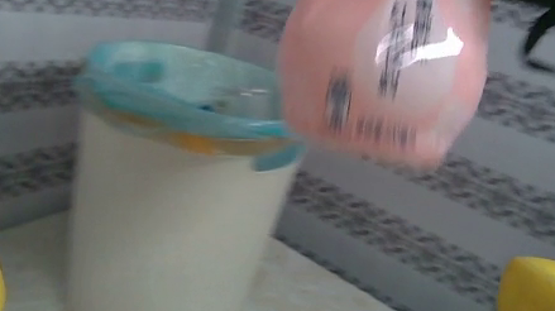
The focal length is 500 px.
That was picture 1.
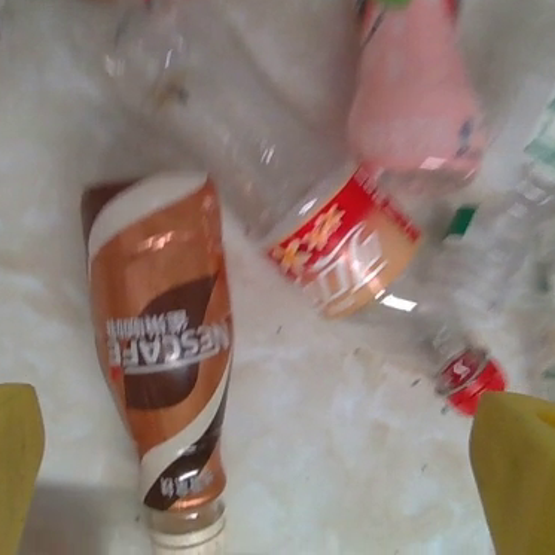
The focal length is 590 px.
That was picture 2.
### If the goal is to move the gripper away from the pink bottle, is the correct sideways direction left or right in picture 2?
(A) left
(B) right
(A) left

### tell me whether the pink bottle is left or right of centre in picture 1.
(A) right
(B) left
(A) right

